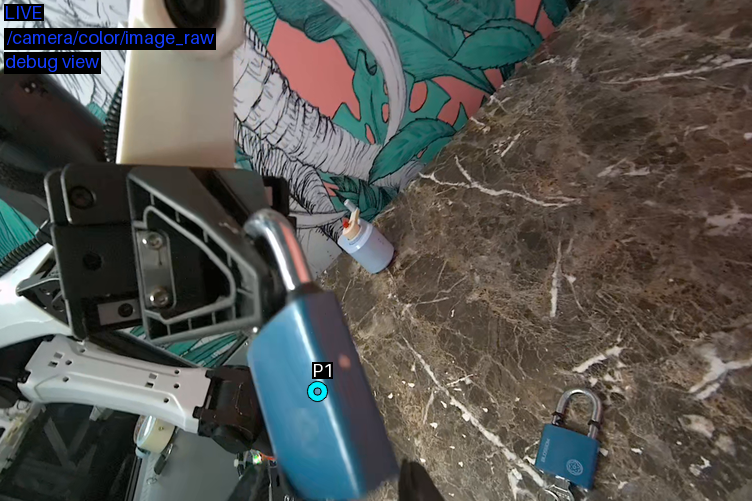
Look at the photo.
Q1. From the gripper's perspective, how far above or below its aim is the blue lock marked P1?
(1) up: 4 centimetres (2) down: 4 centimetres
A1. 1

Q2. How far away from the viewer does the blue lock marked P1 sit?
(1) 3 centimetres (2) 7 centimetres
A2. 2

